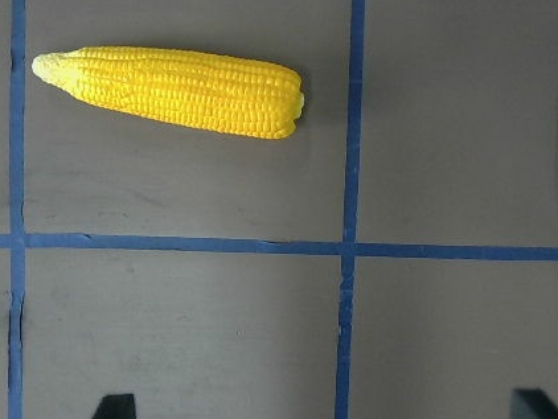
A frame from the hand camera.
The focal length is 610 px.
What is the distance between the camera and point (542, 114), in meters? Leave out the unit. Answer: 0.439
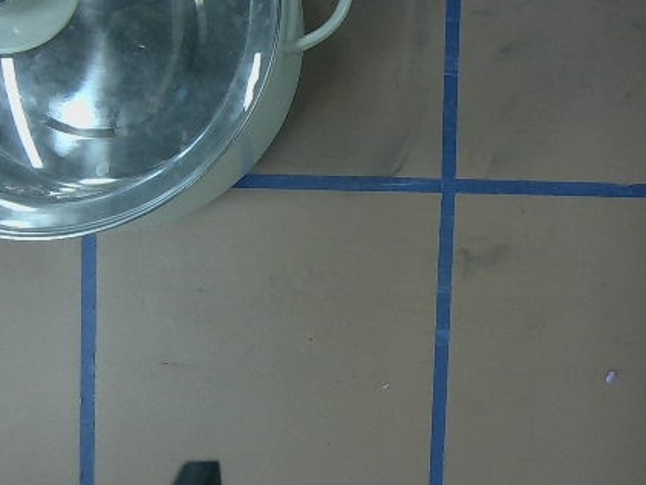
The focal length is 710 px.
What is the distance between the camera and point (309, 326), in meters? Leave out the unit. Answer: 0.499
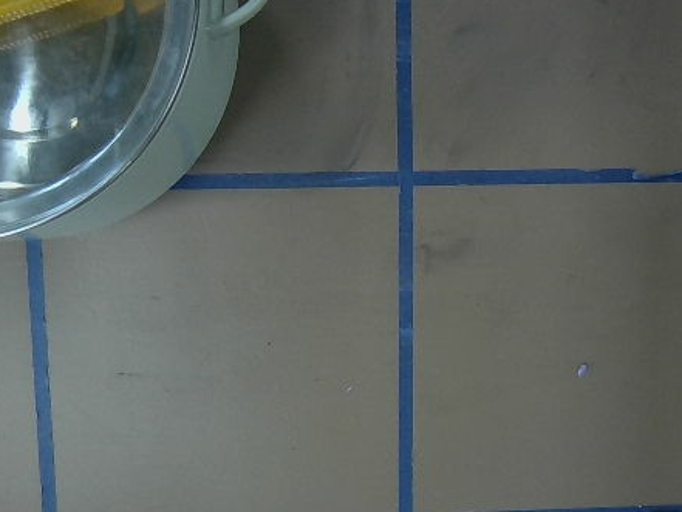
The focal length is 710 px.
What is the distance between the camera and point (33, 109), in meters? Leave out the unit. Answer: 0.408
